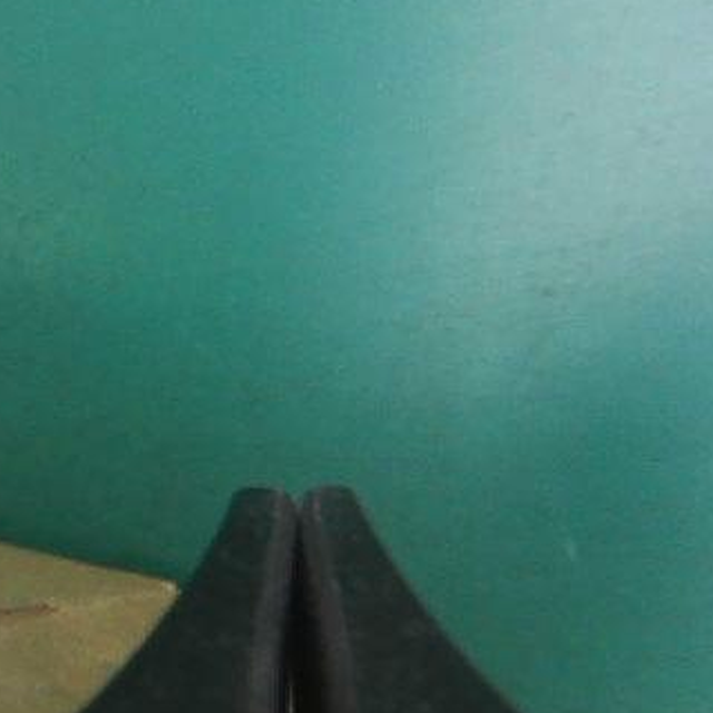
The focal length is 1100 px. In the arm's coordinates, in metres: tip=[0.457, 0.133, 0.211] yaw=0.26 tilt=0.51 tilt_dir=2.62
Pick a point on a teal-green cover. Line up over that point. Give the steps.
Teal-green cover: pixel (70, 168)
Going straight down, the gripper lands at: (505, 418)
Error right in the image ≈ -0.115 m
Error up in the image ≈ 0.058 m
Image right, in the arm's axes = (cos(yaw), sin(yaw)) = (cos(0.26), sin(0.26)) = (0.966, 0.257)
Image up, in the arm's axes = (-sin(yaw), cos(yaw)) = (-0.257, 0.966)
Move = error right × image right + error up × image up = -0.115 × (0.966, 0.257) + 0.058 × (-0.257, 0.966) = (-0.126, 0.026) m
Target = tip + move = (0.457, 0.133) + (-0.126, 0.026) = (0.331, 0.159) m
Distance to move = √((-0.126)² + 0.026²) = 0.129 m
Lined up already (within 0.02 m)? 0.129 ≥ 0.02, so no
